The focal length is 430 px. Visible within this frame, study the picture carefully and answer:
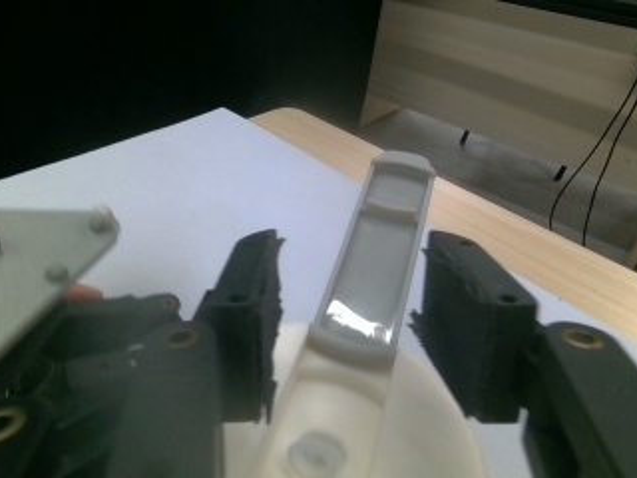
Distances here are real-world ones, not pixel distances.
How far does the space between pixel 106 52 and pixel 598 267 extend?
688 mm

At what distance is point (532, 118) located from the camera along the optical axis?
1.27m

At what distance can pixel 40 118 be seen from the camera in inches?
24.14

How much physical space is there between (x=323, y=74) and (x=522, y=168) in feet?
3.30

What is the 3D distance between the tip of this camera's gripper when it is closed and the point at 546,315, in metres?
0.23

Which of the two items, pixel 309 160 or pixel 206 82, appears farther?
pixel 206 82

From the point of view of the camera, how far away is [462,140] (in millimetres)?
1847

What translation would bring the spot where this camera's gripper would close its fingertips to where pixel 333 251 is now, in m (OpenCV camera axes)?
(0.004, 0.003, 0.213)

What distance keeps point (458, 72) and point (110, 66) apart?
105.1 cm

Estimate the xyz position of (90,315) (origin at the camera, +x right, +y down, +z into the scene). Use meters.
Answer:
(-0.072, 0.024, 0.135)

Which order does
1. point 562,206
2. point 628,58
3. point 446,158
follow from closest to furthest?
point 628,58
point 562,206
point 446,158

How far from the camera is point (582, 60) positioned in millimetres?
1119

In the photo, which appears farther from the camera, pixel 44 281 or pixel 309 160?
pixel 309 160

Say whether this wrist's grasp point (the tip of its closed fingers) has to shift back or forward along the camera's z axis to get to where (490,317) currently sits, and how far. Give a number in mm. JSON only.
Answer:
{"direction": "back", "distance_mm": 39}

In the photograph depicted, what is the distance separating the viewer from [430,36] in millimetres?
1343

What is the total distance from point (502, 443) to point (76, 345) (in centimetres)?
20.2

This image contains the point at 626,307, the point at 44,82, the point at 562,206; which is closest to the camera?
the point at 626,307

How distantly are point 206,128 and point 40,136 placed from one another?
0.33 meters

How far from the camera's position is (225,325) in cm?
7.5

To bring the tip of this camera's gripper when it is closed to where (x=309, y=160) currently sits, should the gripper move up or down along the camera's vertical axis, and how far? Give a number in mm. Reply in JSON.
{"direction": "up", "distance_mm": 84}

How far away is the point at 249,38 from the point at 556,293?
73.5 centimetres

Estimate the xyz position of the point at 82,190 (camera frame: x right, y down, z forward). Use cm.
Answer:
(-20.5, -4.2, 37.2)

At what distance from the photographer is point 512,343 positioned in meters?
0.07

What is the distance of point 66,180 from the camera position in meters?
0.38

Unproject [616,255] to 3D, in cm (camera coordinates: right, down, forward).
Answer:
(91.0, 5.2, 132.3)

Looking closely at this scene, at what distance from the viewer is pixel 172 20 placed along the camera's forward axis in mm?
697

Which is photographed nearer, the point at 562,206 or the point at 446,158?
the point at 562,206
